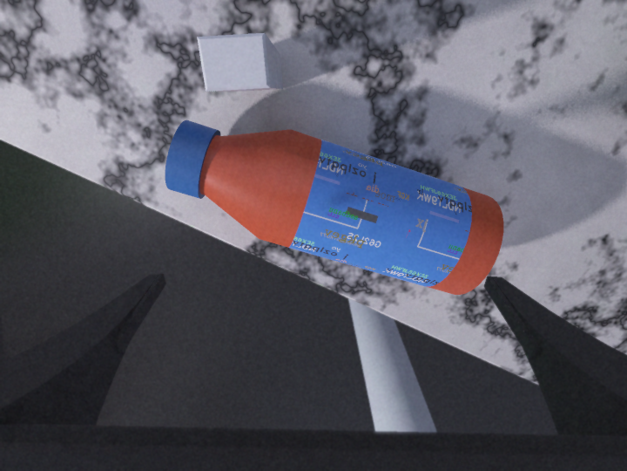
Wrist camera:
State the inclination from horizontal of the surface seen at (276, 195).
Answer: 7 degrees
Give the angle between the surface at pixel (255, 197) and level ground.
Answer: 23 degrees
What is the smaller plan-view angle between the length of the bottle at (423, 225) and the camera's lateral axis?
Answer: 18 degrees
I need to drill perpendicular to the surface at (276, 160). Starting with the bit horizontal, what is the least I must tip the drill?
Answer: 47 degrees
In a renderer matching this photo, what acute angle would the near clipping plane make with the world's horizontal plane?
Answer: 23 degrees
